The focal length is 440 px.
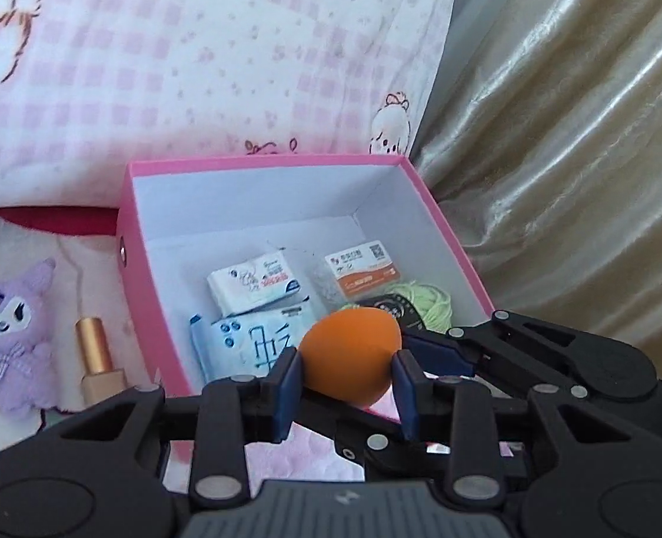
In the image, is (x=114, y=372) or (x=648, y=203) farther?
(x=648, y=203)

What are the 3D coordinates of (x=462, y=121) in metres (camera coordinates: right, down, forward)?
(0.214, -0.240, 0.665)

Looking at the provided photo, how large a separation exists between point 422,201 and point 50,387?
377mm

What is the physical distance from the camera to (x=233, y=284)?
1.241 feet

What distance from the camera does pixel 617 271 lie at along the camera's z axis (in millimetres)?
580

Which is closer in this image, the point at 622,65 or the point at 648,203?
the point at 622,65

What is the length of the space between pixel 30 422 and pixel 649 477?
0.350 metres

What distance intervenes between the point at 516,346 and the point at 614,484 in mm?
136

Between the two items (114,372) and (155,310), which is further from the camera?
(114,372)

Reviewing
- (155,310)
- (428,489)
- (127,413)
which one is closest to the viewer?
(428,489)

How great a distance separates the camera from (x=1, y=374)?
0.233 metres

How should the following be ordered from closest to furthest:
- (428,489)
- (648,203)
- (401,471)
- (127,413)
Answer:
(428,489) → (127,413) → (401,471) → (648,203)

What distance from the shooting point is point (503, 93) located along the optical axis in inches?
24.73

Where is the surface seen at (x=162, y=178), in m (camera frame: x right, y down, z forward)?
(-0.127, -0.068, 0.309)

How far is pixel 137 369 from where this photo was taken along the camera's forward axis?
32.0cm

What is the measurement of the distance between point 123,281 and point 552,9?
658mm

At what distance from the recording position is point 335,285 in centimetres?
42.1

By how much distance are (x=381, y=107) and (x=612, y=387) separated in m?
0.416

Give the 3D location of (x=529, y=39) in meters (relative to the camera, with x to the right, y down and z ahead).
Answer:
(0.298, -0.345, 0.547)

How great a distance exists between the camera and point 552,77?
598 mm

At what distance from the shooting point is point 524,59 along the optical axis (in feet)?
1.886

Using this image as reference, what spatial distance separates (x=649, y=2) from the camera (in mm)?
433

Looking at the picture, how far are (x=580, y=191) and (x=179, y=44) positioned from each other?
0.620 meters
